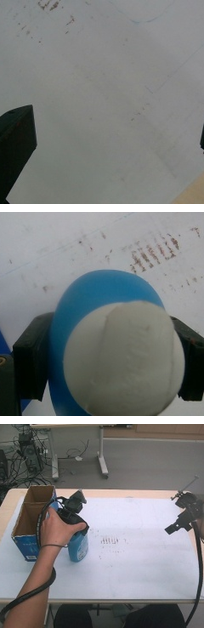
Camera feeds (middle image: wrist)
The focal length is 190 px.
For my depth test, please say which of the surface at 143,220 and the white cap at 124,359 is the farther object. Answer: the surface at 143,220
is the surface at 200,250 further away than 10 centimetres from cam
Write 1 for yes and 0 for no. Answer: 1
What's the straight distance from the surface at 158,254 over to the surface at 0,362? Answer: roughly 23.6 centimetres
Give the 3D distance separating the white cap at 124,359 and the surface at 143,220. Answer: roughly 24.0 centimetres
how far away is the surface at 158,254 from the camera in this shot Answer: roughly 25.0 centimetres
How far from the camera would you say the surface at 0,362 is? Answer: roughly 6.5 centimetres
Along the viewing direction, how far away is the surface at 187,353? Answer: roughly 8.0 centimetres
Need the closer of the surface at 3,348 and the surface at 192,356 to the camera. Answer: the surface at 192,356
